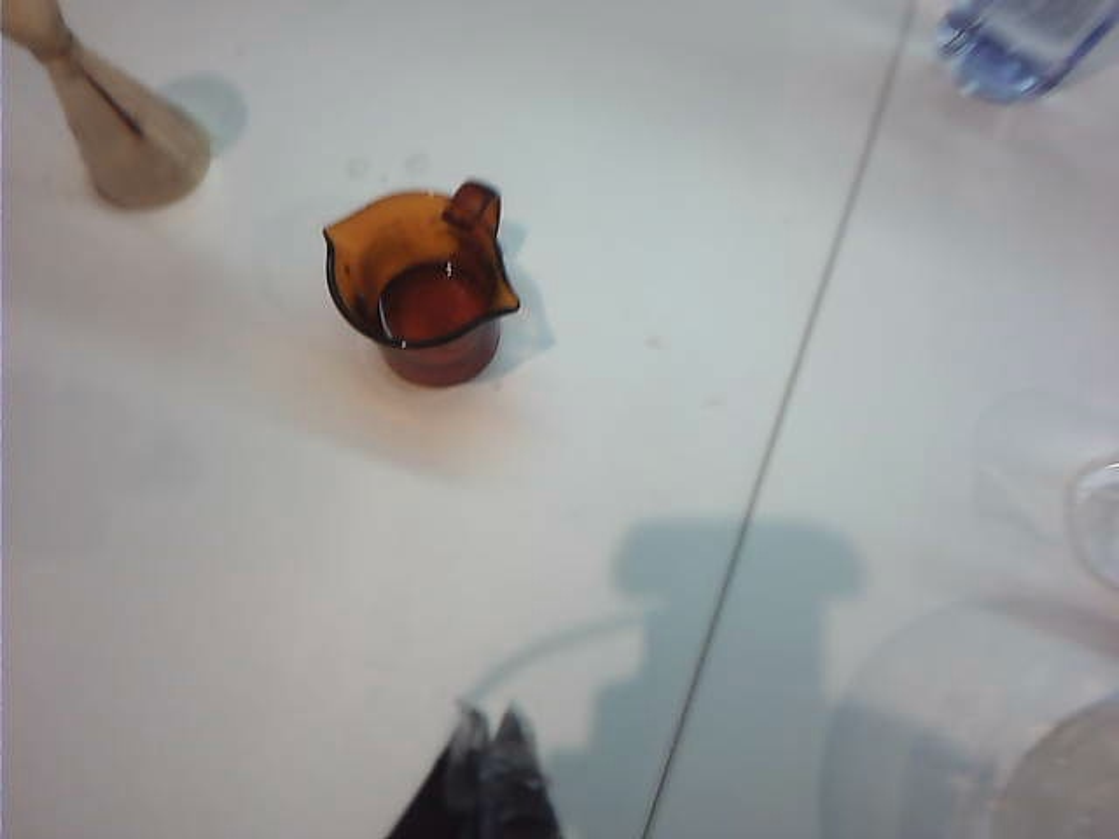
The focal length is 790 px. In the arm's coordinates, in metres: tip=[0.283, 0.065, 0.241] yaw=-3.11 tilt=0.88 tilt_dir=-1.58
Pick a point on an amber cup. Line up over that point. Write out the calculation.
Amber cup: at (417, 280)
Where the gripper would land: (524, 698)
Offset right in the image ≈ -0.049 m
Offset up in the image ≈ 0.157 m
Image right, in the arm's axes = (cos(yaw), sin(yaw)) = (cos(-3.11), sin(-3.11)) = (-1.000, -0.032)
Image up, in the arm's axes = (-sin(yaw), cos(yaw)) = (0.032, -1.000)
Move = offset right · image right + offset up · image up = -0.049 · (-1.000, -0.032) + 0.157 · (0.032, -1.000) = (0.054, -0.155) m
Target = tip + move = (0.283, 0.065) + (0.054, -0.155) = (0.337, -0.090) m
Length of the move = √(0.054² + (-0.155)²) = 0.164 m
Lined up before the move (within 0.02 m)? 0.164 ≥ 0.02, so no
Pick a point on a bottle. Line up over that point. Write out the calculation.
Bottle: at (1007, 51)
Where the gripper would land: (524, 698)
Offset right in the image ≈ 0.201 m
Offset up in the image ≈ 0.271 m
Image right, in the arm's axes = (cos(yaw), sin(yaw)) = (cos(-3.11), sin(-3.11)) = (-1.000, -0.032)
Image up, in the arm's axes = (-sin(yaw), cos(yaw)) = (0.032, -1.000)
Move = offset right · image right + offset up · image up = 0.201 · (-1.000, -0.032) + 0.271 · (0.032, -1.000) = (-0.192, -0.277) m
Target = tip + move = (0.283, 0.065) + (-0.192, -0.277) = (0.091, -0.212) m
Length of the move = √((-0.192)² + (-0.277)²) = 0.337 m
Lined up before the move (within 0.02 m)? 0.337 ≥ 0.02, so no
